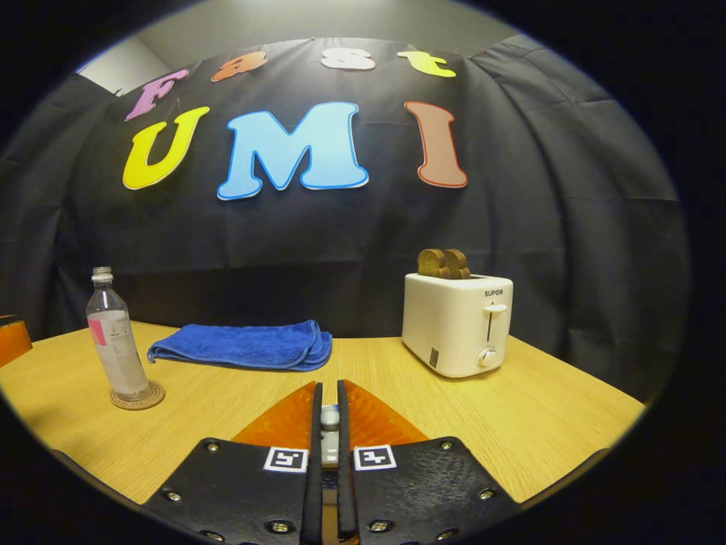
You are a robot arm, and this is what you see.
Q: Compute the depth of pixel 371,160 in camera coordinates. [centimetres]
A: 27.0 cm
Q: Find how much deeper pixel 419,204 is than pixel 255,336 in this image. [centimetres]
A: 4.4 cm
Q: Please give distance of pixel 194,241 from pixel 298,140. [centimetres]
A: 20.0 cm
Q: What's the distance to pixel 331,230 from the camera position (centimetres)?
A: 26.6 cm
